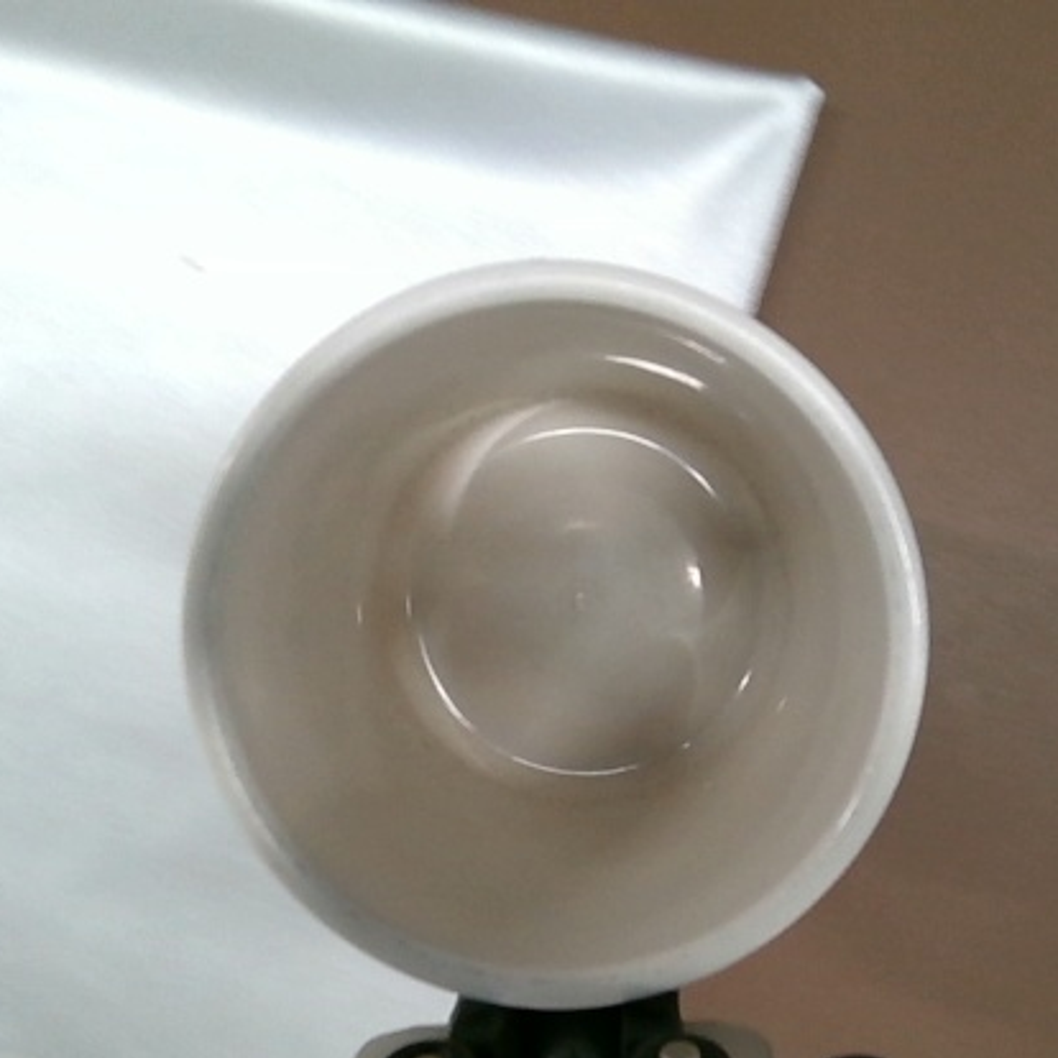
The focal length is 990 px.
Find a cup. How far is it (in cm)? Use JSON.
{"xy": [560, 586], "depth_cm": 19.6}
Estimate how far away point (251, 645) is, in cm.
14.1
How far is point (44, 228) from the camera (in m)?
0.286
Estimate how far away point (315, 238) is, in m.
0.278
